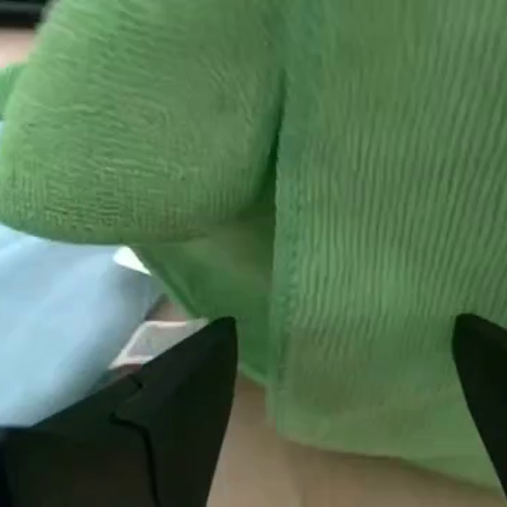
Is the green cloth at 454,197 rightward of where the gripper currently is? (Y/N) Y
